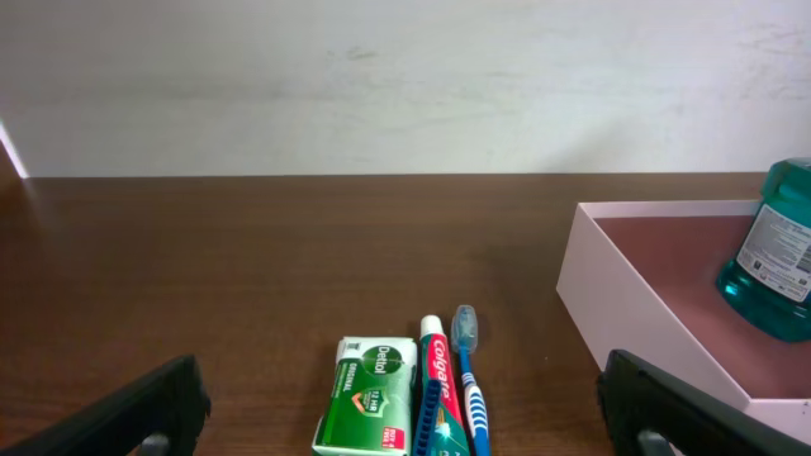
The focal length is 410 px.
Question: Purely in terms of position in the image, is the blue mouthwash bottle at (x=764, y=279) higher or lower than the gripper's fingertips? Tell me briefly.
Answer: The blue mouthwash bottle at (x=764, y=279) is higher in the image.

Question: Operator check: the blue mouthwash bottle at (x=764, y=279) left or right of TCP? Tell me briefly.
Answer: Right!

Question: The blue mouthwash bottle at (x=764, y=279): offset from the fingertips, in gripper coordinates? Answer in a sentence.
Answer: It's 0.289 m to the right, 0.109 m down and 0.207 m forward.

